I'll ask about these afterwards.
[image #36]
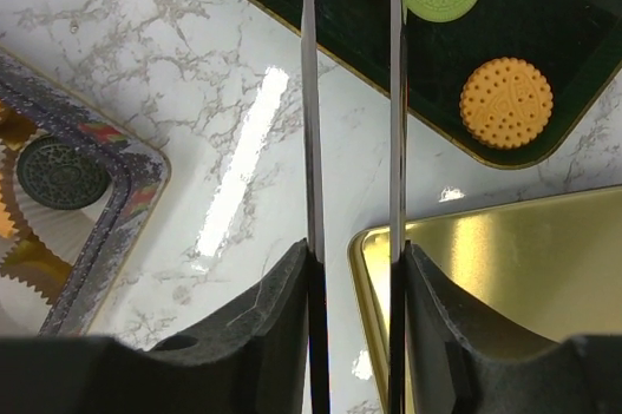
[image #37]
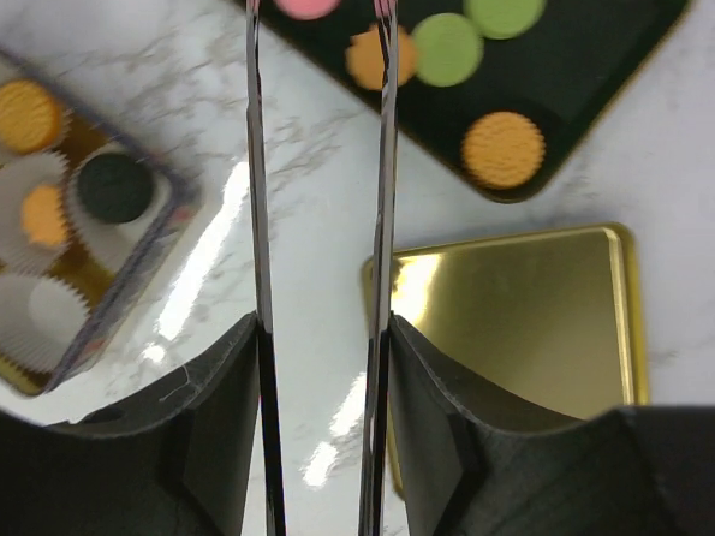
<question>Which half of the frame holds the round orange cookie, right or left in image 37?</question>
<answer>left</answer>
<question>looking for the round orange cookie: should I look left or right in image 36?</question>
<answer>right</answer>
